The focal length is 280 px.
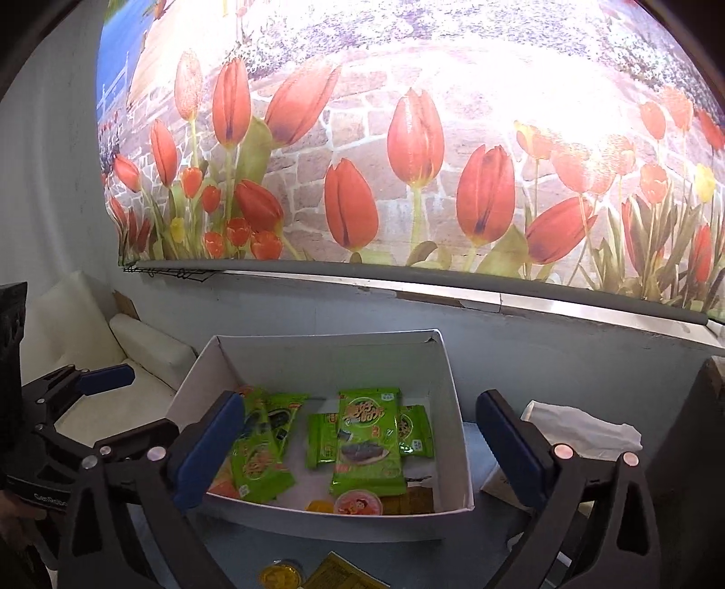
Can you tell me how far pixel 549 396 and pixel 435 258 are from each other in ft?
0.973

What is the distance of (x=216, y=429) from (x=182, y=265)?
46.5cm

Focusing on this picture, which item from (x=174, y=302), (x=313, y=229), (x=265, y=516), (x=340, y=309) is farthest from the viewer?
(x=174, y=302)

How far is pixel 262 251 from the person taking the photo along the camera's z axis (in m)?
0.358

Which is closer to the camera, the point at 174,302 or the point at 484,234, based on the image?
the point at 484,234

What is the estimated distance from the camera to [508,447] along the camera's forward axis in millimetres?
77

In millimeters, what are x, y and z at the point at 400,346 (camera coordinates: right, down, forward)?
(49, 38, 319)

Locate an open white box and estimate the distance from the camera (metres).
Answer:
(316, 357), 0.338 metres

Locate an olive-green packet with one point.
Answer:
(340,577)

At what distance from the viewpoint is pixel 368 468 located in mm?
260

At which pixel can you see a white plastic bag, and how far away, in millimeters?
(579, 435), 156 millimeters

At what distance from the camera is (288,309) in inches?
18.59

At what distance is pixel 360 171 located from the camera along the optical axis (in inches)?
10.40

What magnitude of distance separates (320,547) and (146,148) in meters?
0.680

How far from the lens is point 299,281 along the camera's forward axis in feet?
1.414

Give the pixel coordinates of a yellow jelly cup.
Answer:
[280,576]

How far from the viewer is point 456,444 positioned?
0.674 ft

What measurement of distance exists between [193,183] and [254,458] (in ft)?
1.317

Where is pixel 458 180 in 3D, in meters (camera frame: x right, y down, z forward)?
(0.096, -0.127, 0.232)

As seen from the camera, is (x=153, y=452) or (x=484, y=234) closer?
(x=153, y=452)

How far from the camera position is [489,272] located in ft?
0.873
